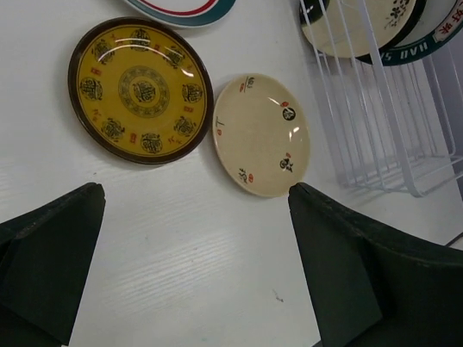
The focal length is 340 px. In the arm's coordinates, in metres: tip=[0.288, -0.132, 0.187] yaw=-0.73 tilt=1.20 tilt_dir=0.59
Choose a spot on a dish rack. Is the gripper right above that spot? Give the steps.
Dish rack: pixel (401, 137)
Spot straight below the gripper: (94, 208)
Gap right in the picture ≈ 0.305 m
Gap up in the picture ≈ 0.082 m
Picture right, in the arm's axes = (cos(yaw), sin(yaw)) = (cos(-0.73), sin(-0.73)) = (0.745, -0.667)
Picture up, in the arm's axes = (-sin(yaw), cos(yaw)) = (0.667, 0.745)
Move = gap right · picture right + gap up · picture up = 0.305 · (0.745, -0.667) + 0.082 · (0.667, 0.745) = (0.282, -0.142) m
Target = tip + move = (0.288, -0.132) + (0.282, -0.142) = (0.570, -0.274) m
Distance to move = √(0.282² + (-0.142)²) = 0.316 m
Lined up (within 0.02 m)? 0.316 ≥ 0.02, so no
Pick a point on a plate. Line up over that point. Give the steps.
Plate: pixel (140, 91)
Spot straight below the gripper: (94, 208)
Gap right in the picture ≈ 0.036 m
Gap up in the picture ≈ 0.117 m
Picture right, in the arm's axes = (cos(yaw), sin(yaw)) = (cos(-0.73), sin(-0.73)) = (0.745, -0.667)
Picture up, in the arm's axes = (-sin(yaw), cos(yaw)) = (0.667, 0.745)
Move = gap right · picture right + gap up · picture up = 0.036 · (0.745, -0.667) + 0.117 · (0.667, 0.745) = (0.105, 0.063) m
Target = tip + move = (0.288, -0.132) + (0.105, 0.063) = (0.393, -0.069) m
Distance to move = √(0.105² + 0.063²) = 0.122 m
Already lined up (within 0.02 m)? 0.122 ≥ 0.02, so no
